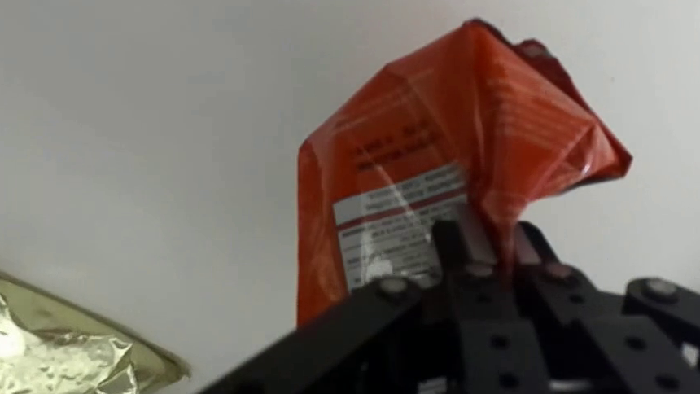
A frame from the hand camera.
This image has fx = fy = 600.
What is the Euclidean distance between the orange packet at (401, 124) and the spot at pixel (181, 227)? -> 190 millimeters
In terms of distance to the camera, which is greater: the spot at pixel (290, 199) or the white counter at (132, 92)? -> The spot at pixel (290, 199)
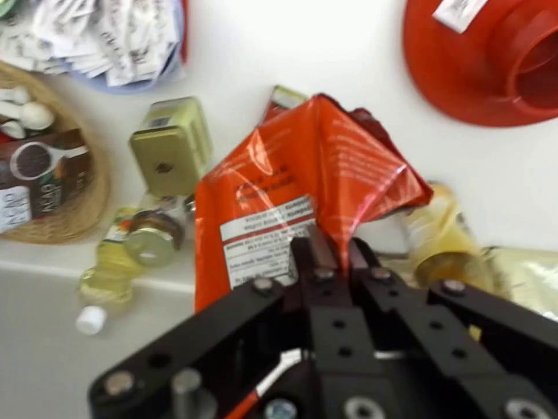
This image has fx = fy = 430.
What is the Euclidean distance between the spot at pixel (485, 394) and the orange packet at (279, 175)? -> 118 millimeters
In terms of distance to the camera, which is greater: the spot at pixel (417, 265) or the orange packet at (279, 175)? -> The spot at pixel (417, 265)
